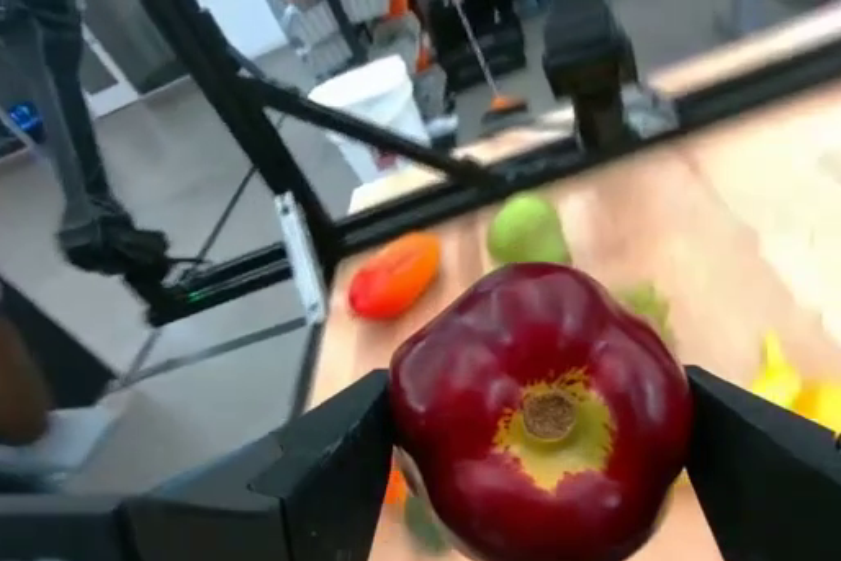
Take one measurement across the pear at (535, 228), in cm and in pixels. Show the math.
Real size ≈ 6.8 cm
Endpoints: (488, 228), (562, 228)
Size in pixels = 562 - 488 = 74 px
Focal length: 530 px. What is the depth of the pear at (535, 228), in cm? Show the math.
Depth = focal length · real size / size in pixels = 530 · 6.8 / 74 = 48.7 cm
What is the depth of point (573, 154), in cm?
61.3
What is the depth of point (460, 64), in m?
3.33
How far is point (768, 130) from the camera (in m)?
0.55
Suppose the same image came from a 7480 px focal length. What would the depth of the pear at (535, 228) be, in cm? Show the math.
Depth = focal length · real size / size in pixels = 7480 · 6.8 / 74 = 687.4 cm
